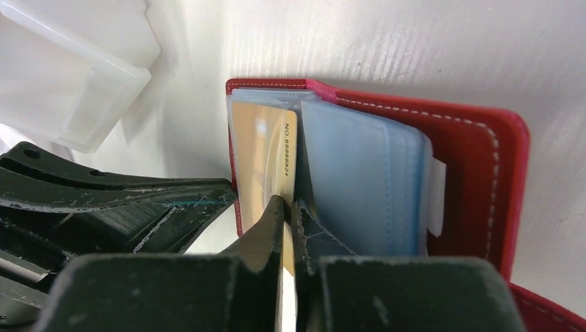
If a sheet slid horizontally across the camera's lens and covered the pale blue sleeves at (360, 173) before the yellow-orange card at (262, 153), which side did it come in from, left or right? right
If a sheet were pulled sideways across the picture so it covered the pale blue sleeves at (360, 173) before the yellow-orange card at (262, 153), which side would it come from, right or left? right
